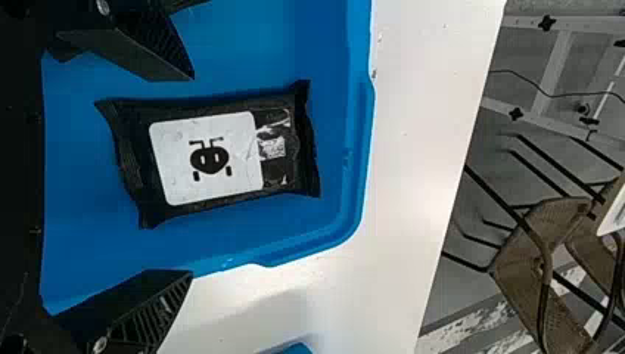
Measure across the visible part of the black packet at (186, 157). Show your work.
Physical size ≈ 13.5 cm
Opposite edges: (118, 165), (312, 143)
Size in pixels = √((312 − 118)² + (165 − 143)²) = 195 px
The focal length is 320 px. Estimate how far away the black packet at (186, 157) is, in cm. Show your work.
Depth = focal length × physical size / size in pixels = 320 × 13.5 / 195 = 22.2 cm
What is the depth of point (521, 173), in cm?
182.7
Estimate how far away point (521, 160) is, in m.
1.635
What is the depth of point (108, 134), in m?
0.211
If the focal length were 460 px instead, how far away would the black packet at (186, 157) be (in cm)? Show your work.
Depth = focal length × physical size / size in pixels = 460 × 13.5 / 195 = 31.8 cm
